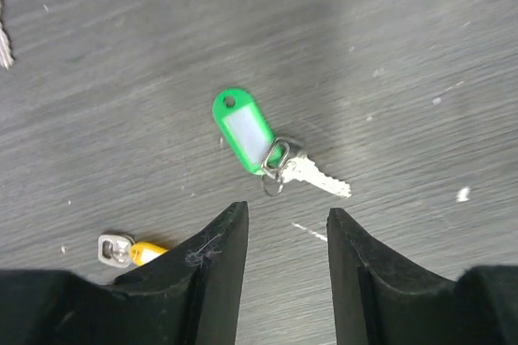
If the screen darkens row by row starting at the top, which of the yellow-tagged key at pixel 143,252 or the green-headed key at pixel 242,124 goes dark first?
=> the green-headed key
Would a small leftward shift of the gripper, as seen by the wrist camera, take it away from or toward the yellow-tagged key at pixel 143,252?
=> toward
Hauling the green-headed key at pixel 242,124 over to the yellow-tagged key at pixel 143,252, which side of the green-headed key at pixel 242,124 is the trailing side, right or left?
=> right
